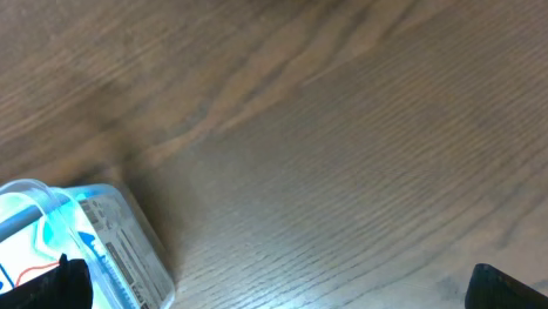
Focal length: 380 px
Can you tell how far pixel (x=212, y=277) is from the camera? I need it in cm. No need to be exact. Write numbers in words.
Thirty centimetres
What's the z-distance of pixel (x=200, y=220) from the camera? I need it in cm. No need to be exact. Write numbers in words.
Thirty centimetres
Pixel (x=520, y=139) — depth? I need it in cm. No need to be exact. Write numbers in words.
Twenty-eight centimetres
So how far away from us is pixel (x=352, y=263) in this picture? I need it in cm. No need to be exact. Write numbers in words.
Twenty-nine centimetres
